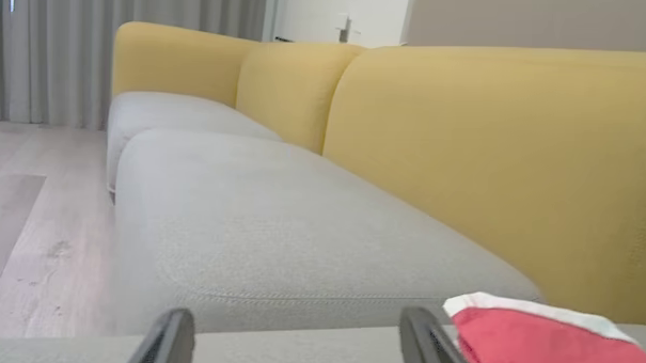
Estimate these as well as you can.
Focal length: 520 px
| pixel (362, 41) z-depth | 88 in |
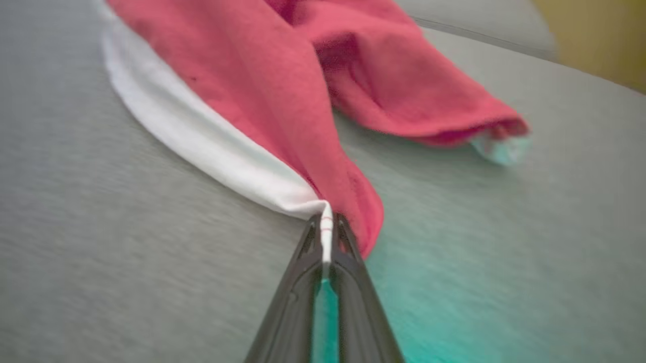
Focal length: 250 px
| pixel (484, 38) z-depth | 16 in |
